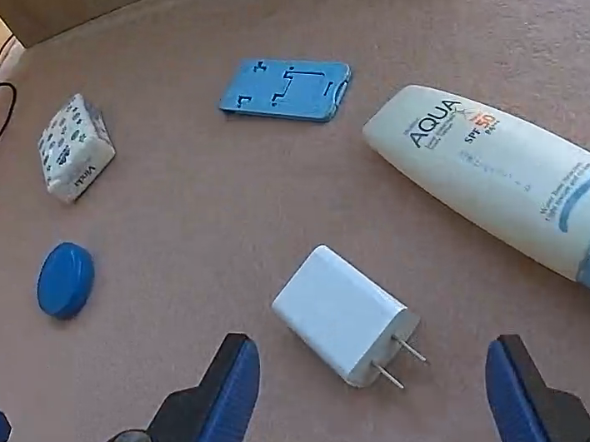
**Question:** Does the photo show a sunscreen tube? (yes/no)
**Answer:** Yes

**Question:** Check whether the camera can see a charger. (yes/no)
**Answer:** Yes

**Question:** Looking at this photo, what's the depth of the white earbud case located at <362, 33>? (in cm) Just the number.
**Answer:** No white earbud case in this image

